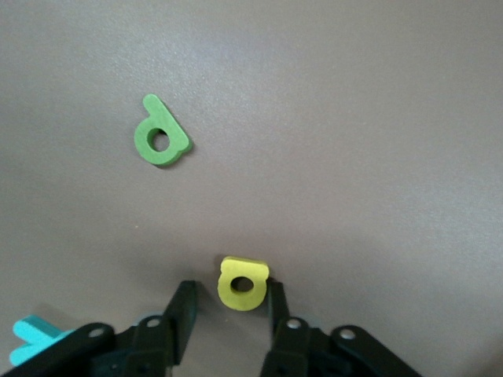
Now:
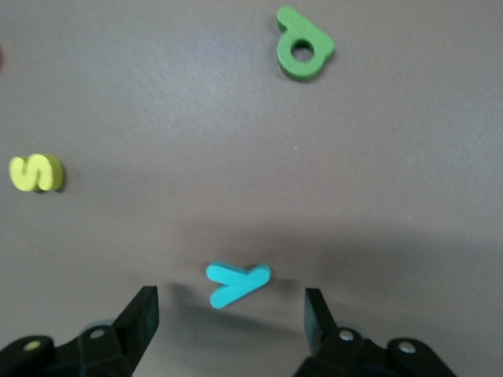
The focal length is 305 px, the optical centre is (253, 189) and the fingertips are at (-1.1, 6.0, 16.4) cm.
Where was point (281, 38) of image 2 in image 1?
[141, 123]
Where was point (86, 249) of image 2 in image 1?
out of view
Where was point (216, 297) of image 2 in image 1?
[16, 354]
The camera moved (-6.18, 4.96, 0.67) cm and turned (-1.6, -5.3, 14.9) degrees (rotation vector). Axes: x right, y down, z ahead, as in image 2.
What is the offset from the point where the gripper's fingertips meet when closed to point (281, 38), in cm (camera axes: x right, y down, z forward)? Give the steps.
In image 1: (141, 123)
Lens distortion: small
Without the rotation = (141, 123) rotated by (1.6, 5.3, -14.9) degrees = (158, 143)
Parallax in x = 158 - 281 = -123 px
Pixels from centre = 158 - 253 = -95 px
Depth = (focal length * move right - pixels from centre * move ahead) / parallax = (305 * (-6.18) - (-95) * 0.67) / (-123) = (-1884.9 - (-63.65)) / (-123) = -1821.25 / (-123) = 14.8 cm
Right of the camera = (x - centre x) * depth / focal length = (281 - 253) * 14.8 / 305 = 1.4 cm
Down from the camera = (y - centre y) * depth / focal length = (38 - 189) * 14.8 / 305 = -7.3 cm
Offset = (right, down, depth) - fingertips = (1.4, -7.3, 14.8) - (-1.1, 6.0, 16.4) = (2.5, -13.3, -1.6) cm
Between the fingers? no
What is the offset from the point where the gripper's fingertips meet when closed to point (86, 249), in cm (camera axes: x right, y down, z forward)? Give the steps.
In image 1: out of view, so can't triangulate
Depth by eye ≈ 17.2 cm
Right of the camera = (x - centre x) * depth / focal length = (86 - 253) * 17.2 / 305 = -9.4 cm
Down from the camera = (y - centre y) * depth / focal length = (249 - 189) * 17.2 / 305 = 3.4 cm
Offset = (right, down, depth) - fingertips = (-9.4, 3.4, 17.2) - (-1.1, 6.0, 16.4) = (-8.3, -2.6, 0.8) cm
Between the fingers? no
